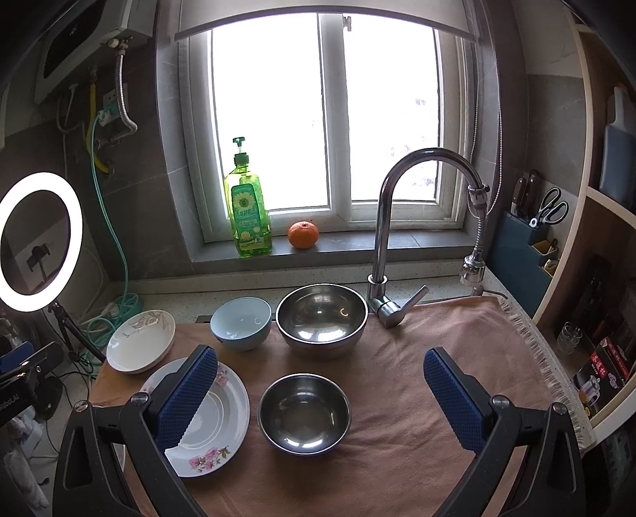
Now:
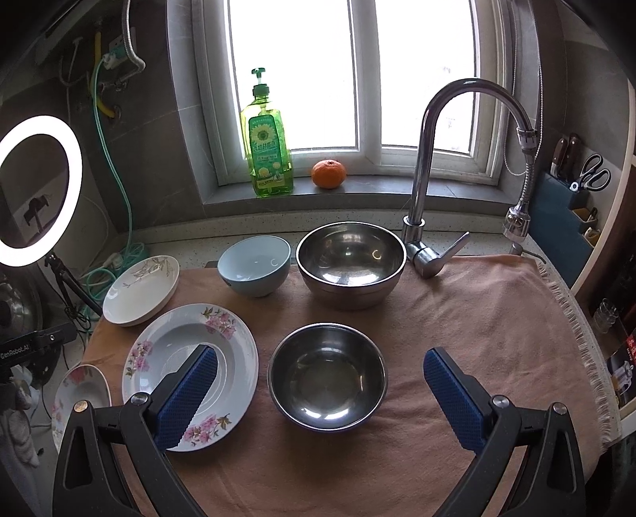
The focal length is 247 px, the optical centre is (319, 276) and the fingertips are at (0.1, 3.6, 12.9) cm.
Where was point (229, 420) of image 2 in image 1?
[228, 450]
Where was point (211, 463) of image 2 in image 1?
[213, 487]
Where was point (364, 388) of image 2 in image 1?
[335, 423]
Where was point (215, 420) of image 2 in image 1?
[216, 451]
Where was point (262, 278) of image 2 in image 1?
[248, 337]
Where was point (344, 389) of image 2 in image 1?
[318, 424]
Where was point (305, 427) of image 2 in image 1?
[289, 453]
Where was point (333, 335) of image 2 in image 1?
[307, 382]
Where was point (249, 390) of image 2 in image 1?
[242, 428]
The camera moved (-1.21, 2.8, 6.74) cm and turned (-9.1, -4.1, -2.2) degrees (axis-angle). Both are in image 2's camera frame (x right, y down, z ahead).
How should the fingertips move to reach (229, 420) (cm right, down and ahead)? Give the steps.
Match in image 1: (228, 450)
Lens distortion: too large to triangulate
Depth: about 20.6 cm
Right of the camera: about -9.0 cm
Down from the camera: about 14.6 cm
From the fingertips = (right, down, depth) - fingertips = (-9.0, 14.6, 20.6) - (0.1, 3.6, 12.9) = (-9.1, 11.0, 7.7) cm
Is that point where the fingertips would close? no
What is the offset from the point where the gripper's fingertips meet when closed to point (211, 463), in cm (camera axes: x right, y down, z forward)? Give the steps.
Match in image 1: (213, 487)
Lens distortion: too large to triangulate
Depth: about 18.7 cm
Right of the camera: about -11.5 cm
Down from the camera: about 20.0 cm
From the fingertips = (right, down, depth) - fingertips = (-11.5, 20.0, 18.7) - (0.1, 3.6, 12.9) = (-11.6, 16.4, 5.8) cm
Is that point where the fingertips would close? no
